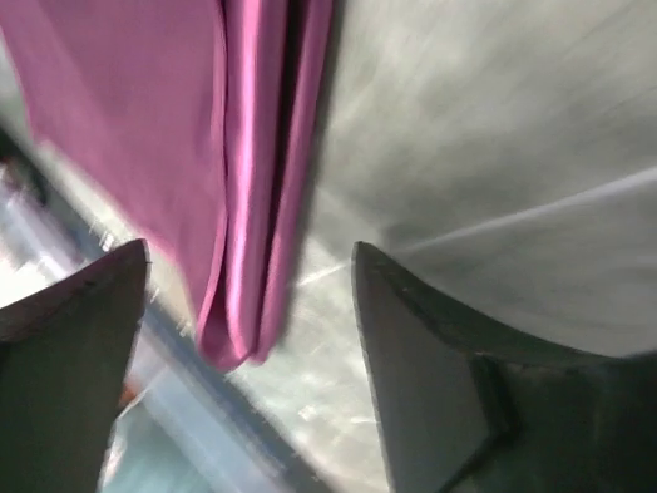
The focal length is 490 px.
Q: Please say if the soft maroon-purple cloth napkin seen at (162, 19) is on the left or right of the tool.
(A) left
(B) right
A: A
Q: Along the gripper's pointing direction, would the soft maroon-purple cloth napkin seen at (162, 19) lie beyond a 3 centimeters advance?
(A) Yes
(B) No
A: A
